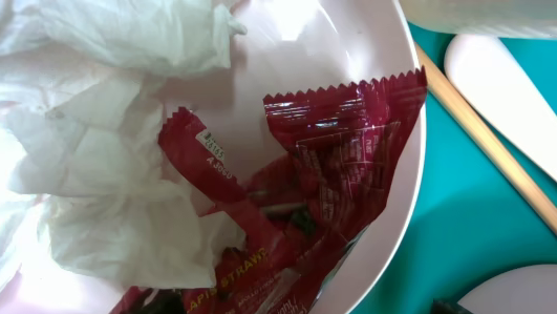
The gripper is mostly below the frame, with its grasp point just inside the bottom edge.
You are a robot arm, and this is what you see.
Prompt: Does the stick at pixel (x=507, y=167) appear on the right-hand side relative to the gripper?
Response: Yes

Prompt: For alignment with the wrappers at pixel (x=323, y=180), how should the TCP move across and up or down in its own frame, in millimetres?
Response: The gripper should go 5 mm to the right and 30 mm up.

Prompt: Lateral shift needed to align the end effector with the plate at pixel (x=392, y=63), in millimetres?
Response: Estimate: 27 mm to the right.

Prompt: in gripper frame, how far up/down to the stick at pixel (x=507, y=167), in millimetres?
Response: In the tool frame, the vertical correction needed to align with the stick at pixel (x=507, y=167) is 21 mm up.

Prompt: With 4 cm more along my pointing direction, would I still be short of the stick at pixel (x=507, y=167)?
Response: Yes

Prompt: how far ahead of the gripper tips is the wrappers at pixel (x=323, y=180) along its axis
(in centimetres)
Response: Roughly 2.2 cm.

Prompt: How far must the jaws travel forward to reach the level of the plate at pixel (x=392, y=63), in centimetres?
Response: That'd be 4.3 cm.

